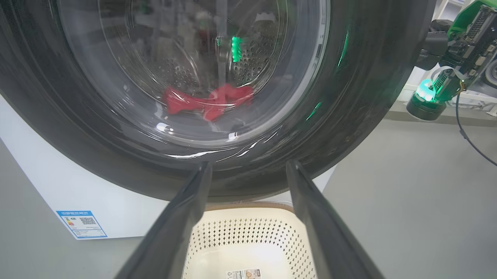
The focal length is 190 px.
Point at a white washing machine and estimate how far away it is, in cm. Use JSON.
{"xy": [58, 182], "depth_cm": 31.2}
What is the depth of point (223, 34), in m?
0.295
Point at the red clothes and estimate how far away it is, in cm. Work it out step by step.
Position in the image: (209, 100)
Endpoints: (167, 105), (247, 101)
Size in the image = sqrt((247 - 167)**2 + (105 - 101)**2) = 80 px
Real size ~ 14.3 cm
Depth = focal length * real size / size in the image = 190 * 14.3 / 80 = 34.0 cm
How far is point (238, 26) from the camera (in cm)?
28.6
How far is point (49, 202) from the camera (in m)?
0.336
